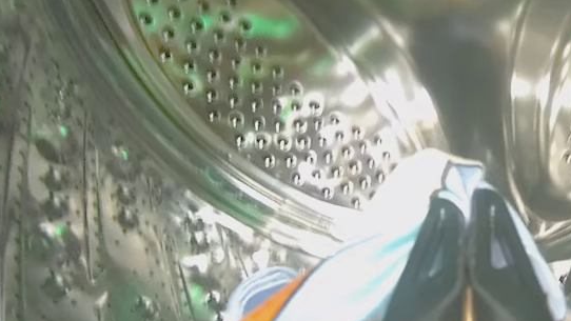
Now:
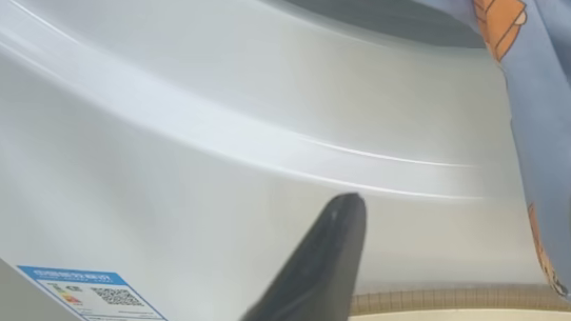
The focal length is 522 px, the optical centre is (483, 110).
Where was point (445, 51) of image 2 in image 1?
out of view
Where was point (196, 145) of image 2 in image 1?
out of view
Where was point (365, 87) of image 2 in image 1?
out of view
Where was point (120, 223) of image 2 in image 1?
out of view
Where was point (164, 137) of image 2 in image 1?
out of view
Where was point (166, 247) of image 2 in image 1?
out of view
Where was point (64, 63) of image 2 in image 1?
out of view
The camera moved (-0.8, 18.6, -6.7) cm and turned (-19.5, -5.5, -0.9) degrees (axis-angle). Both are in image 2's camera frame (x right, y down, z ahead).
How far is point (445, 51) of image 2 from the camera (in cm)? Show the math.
Match in image 1: out of view, so can't triangulate
Depth ≈ 21.2 cm
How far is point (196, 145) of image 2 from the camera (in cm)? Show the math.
Match in image 1: out of view, so can't triangulate
Depth ≈ 22.7 cm
